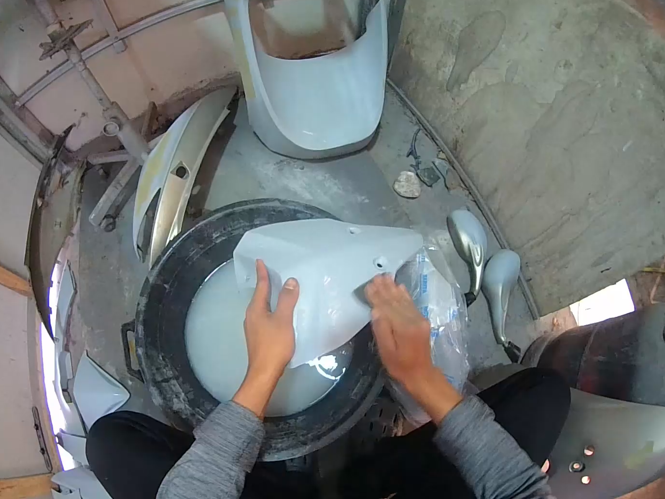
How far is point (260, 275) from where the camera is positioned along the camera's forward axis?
402mm

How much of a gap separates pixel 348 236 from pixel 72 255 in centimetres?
97.1

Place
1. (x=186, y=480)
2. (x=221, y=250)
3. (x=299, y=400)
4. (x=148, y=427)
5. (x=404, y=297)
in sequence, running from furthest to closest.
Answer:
(x=221, y=250) → (x=299, y=400) → (x=404, y=297) → (x=148, y=427) → (x=186, y=480)

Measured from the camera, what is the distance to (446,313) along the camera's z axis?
1.727 ft

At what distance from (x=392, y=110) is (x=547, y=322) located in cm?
88.1

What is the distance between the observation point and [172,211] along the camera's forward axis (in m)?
0.64

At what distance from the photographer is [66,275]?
71.1 cm

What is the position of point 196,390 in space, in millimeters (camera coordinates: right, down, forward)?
(-266, 279, 496)

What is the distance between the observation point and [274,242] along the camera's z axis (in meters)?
0.45

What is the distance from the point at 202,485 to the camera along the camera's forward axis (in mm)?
216

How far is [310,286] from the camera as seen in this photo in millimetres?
389

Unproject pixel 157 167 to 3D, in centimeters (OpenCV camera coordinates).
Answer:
(-45.7, -22.7, 66.8)

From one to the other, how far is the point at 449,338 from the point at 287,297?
13.36 inches

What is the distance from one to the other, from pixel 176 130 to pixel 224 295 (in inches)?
19.50

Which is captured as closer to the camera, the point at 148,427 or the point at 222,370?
the point at 148,427

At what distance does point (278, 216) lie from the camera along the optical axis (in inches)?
22.74

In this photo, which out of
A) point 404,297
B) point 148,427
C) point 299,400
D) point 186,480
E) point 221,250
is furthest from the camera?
point 221,250

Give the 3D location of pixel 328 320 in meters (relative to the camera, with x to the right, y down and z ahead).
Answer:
(-0.004, 0.089, 0.367)

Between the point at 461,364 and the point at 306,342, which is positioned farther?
the point at 461,364

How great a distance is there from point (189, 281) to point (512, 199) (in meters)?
0.83

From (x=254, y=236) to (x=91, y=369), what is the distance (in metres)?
0.62

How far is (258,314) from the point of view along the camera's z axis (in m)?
0.36

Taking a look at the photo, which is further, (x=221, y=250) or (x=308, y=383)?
(x=221, y=250)
